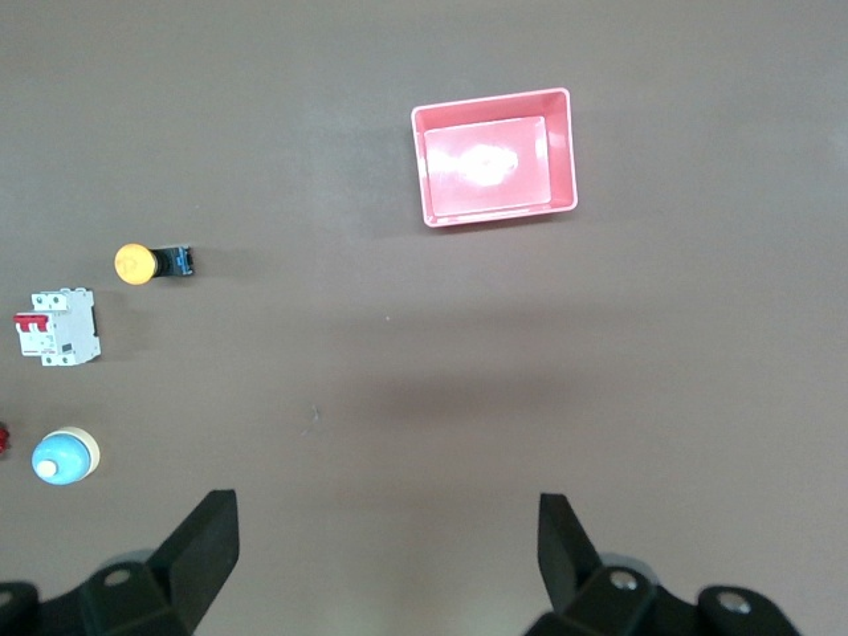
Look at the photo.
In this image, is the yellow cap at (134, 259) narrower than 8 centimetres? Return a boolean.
True
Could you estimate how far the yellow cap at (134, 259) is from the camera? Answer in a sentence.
The yellow cap at (134, 259) has a depth from the camera of 486 millimetres.
